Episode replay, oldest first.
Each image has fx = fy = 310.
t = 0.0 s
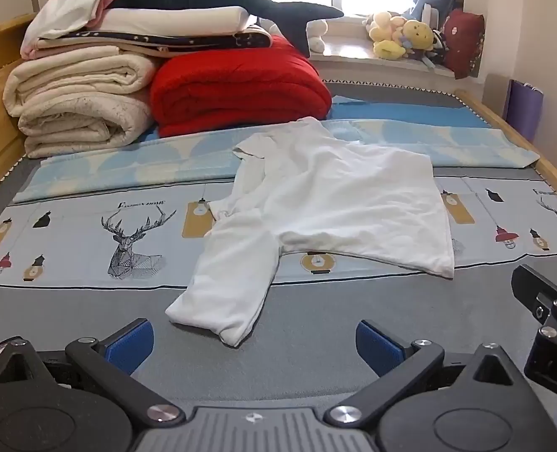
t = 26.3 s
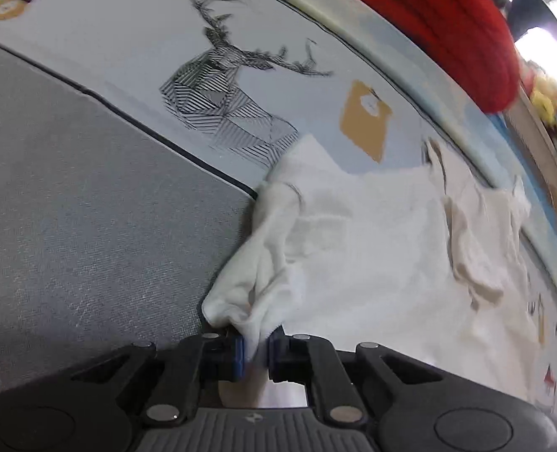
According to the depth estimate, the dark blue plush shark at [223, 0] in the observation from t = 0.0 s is 936 mm from the camera.
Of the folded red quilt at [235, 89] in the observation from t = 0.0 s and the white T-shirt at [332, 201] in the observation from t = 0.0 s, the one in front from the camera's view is the white T-shirt.
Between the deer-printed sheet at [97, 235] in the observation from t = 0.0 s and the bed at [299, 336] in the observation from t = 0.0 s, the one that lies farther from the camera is the deer-printed sheet.
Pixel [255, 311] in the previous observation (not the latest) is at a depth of 507 mm.
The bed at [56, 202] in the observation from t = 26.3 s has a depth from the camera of 162 mm.
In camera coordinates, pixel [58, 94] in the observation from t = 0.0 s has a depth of 860 mm.
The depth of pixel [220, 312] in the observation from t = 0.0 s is 498 mm.
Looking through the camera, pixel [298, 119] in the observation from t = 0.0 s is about 1040 mm away.
